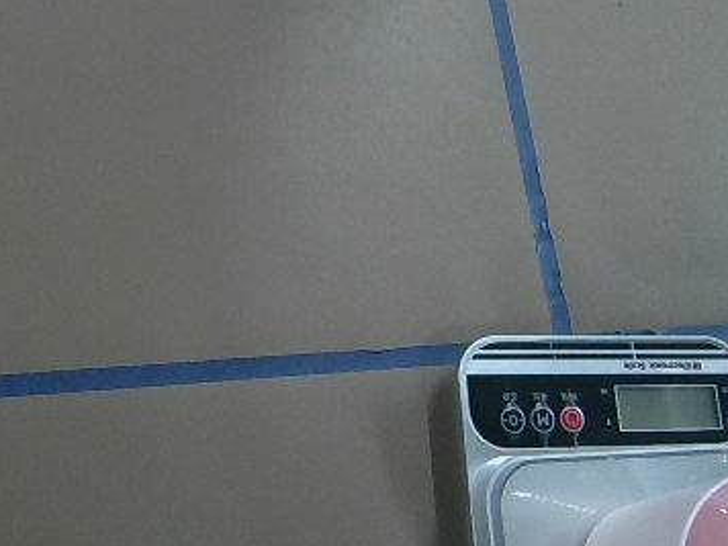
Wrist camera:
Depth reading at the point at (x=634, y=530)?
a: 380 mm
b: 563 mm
a: 380 mm

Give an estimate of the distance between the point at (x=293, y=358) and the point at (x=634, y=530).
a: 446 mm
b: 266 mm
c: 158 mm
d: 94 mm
c: 158 mm

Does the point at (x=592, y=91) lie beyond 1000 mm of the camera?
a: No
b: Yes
a: No

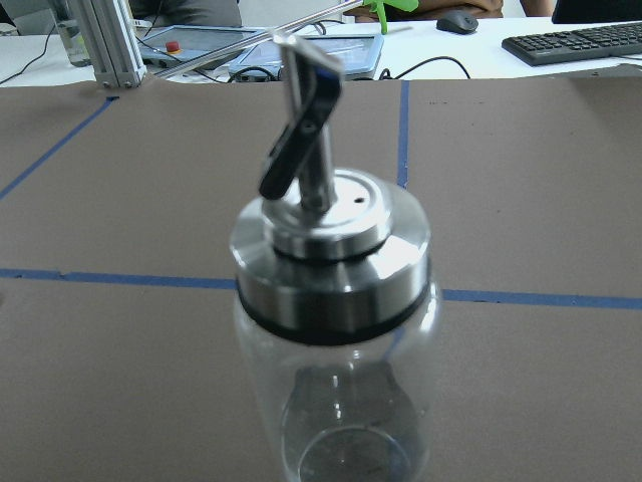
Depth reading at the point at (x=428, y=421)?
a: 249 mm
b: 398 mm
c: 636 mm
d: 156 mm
a: 249 mm

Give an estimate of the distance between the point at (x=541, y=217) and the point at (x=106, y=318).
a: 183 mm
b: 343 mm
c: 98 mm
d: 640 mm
b: 343 mm

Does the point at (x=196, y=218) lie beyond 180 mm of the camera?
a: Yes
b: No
a: Yes

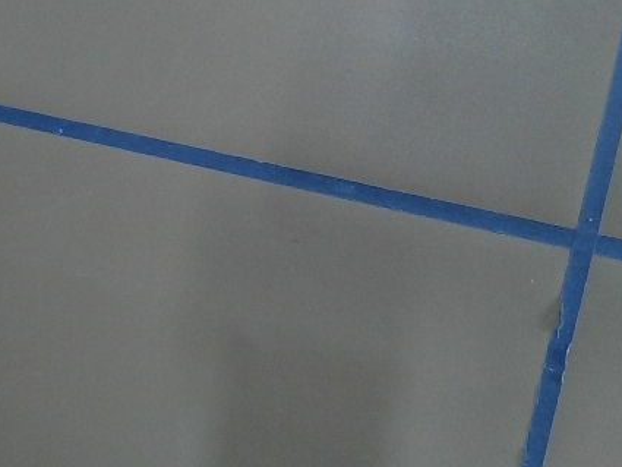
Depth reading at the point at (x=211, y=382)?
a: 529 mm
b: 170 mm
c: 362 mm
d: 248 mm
c: 362 mm

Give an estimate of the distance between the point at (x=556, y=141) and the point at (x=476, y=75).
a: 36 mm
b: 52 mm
b: 52 mm

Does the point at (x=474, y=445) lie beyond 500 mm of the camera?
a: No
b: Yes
a: No

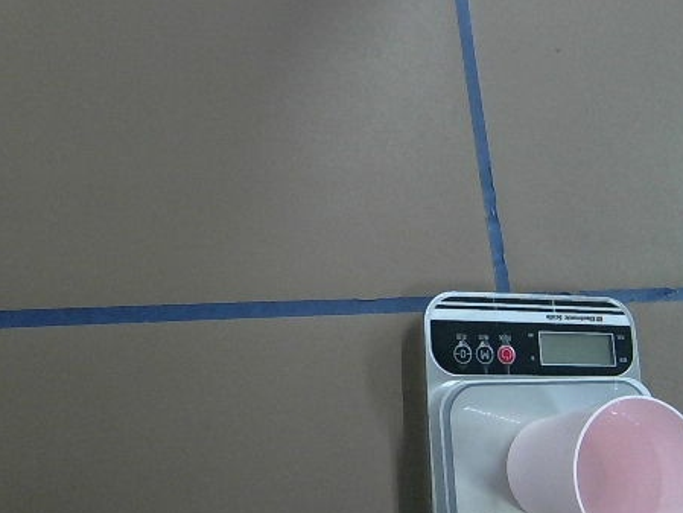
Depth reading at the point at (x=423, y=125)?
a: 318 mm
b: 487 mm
b: 487 mm

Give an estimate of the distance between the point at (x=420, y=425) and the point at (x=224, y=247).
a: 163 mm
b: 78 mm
a: 163 mm

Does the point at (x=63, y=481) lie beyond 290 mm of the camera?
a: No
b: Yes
b: Yes

